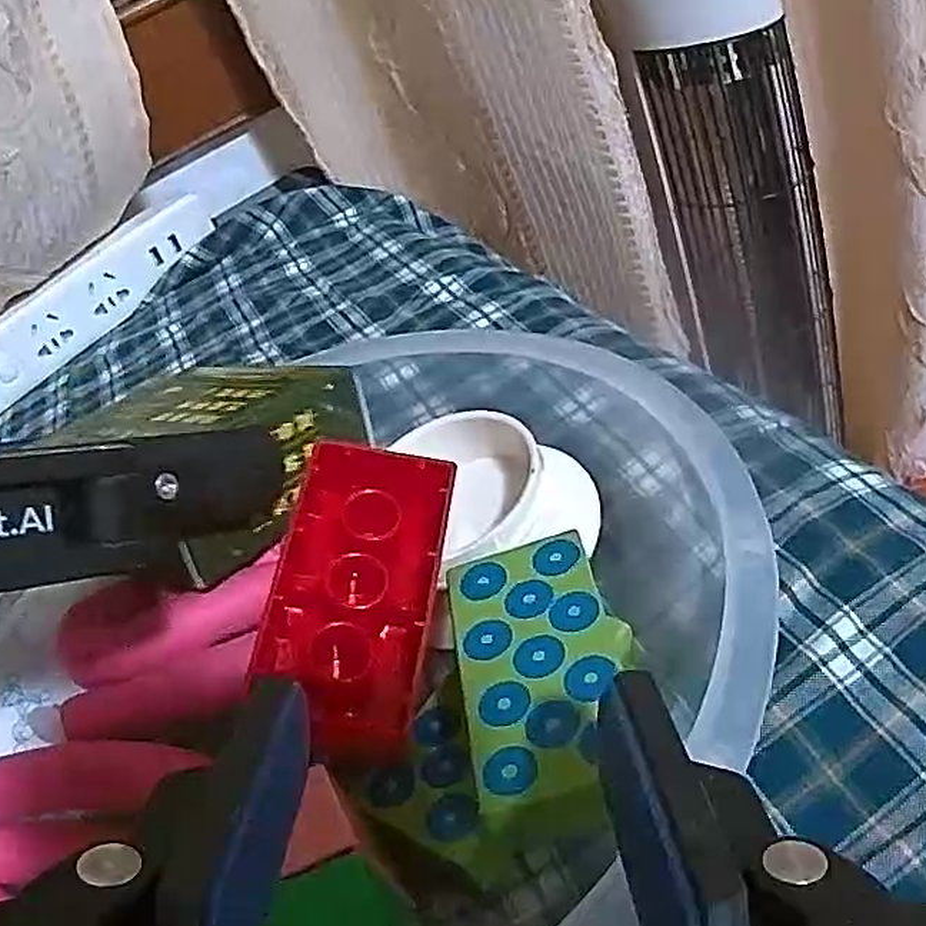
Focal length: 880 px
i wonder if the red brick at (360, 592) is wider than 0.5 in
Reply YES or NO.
YES

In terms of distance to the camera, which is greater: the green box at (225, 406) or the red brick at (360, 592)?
The green box

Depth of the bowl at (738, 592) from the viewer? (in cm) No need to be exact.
15 cm

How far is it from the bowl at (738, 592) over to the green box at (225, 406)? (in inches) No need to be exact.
5 in

